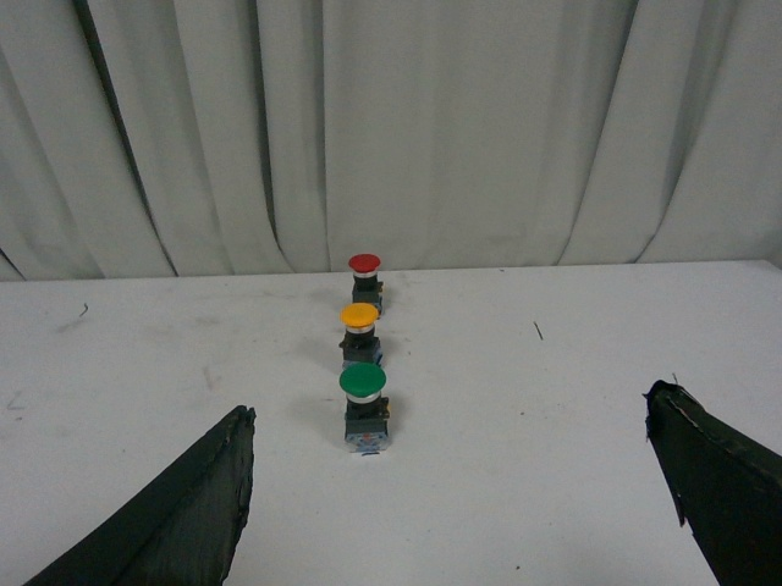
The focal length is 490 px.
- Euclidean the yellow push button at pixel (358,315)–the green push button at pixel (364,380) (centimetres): 9.8
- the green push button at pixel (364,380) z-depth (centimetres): 40.1
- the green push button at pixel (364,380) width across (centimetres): 3.7
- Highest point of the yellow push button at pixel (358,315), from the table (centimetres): 7.8
